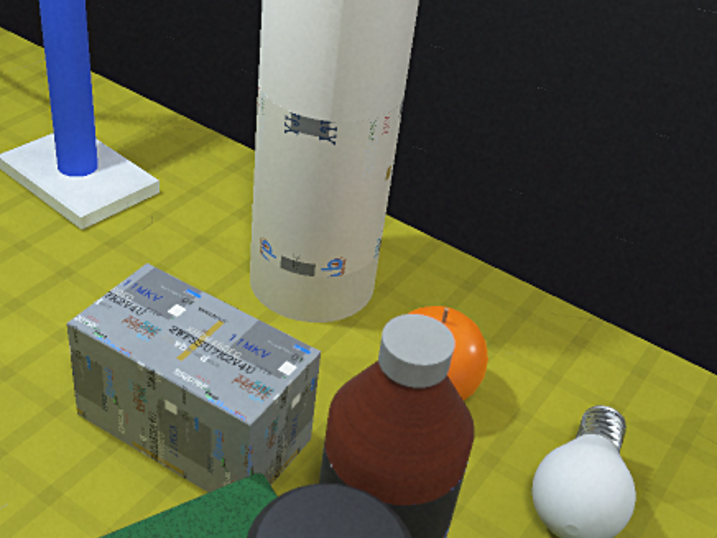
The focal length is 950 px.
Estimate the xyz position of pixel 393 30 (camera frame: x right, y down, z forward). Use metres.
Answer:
(0.019, -0.129, 0.516)

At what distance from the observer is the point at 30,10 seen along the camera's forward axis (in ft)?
4.720

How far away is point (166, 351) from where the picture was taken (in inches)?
19.60

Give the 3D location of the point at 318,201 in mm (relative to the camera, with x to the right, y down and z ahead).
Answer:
(-24, -41, 573)

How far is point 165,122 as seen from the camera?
80.9 centimetres

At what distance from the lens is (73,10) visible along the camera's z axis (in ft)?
2.064

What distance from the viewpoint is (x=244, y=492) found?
1.580 feet

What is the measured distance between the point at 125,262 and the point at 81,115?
11.2 cm

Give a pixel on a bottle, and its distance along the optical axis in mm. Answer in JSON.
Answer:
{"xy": [333, 74], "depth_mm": 520}

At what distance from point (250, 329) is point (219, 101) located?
0.834 meters

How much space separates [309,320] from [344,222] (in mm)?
82

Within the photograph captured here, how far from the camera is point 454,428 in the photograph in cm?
40.4

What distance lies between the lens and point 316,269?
0.606 metres

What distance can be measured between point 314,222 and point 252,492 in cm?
17.6

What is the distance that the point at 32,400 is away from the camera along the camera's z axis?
1.829 ft
